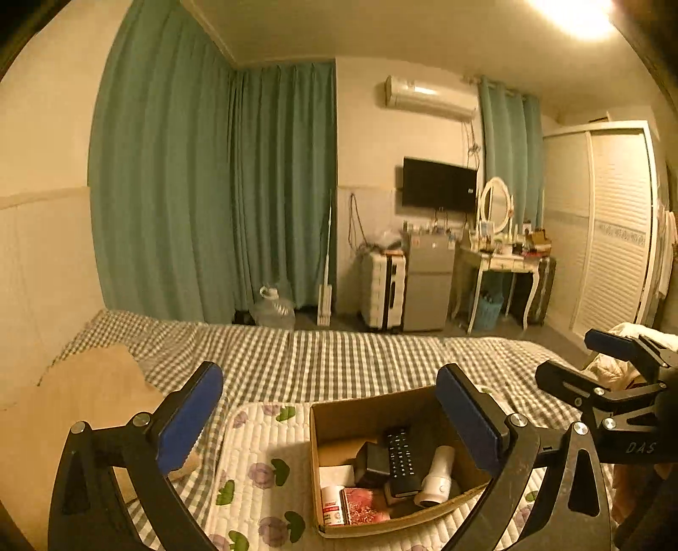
- depth from camera for the red-and-white tube at x=333, y=505
In cm, please. Round it.
- Approx. 26 centimeters
- The surface at x=188, y=96 is it farther from camera than the surface at x=307, y=391?
- Yes
- Between the red-and-white tube at x=333, y=505 and the surface at x=395, y=322, what's the distance? In cm, please. Round it.
- Approx. 185 centimeters
- Distance of the surface at x=150, y=389 from camera < 13 centimeters?
- No
- Let me know the depth of the surface at x=201, y=174. In cm, please. Round it.
- Approx. 149 centimeters
- how far is it the surface at x=188, y=96 to the surface at x=150, y=389
In cm, please. Round it.
- Approx. 168 centimeters
- Camera distance of the surface at x=395, y=322? In cm, please. Round it.
- Approx. 203 centimeters
- How far from the surface at x=307, y=391 is the surface at x=201, y=174? In cm, please. Round it.
- Approx. 162 centimeters
